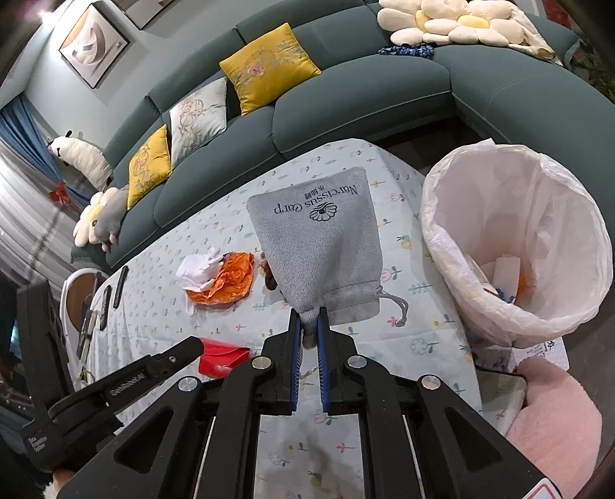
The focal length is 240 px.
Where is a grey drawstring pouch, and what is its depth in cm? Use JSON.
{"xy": [322, 245], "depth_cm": 11.5}
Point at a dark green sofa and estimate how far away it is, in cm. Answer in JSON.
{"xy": [346, 103], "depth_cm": 66.2}
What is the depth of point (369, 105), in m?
0.650
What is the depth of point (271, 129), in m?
0.777
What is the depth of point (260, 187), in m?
0.452
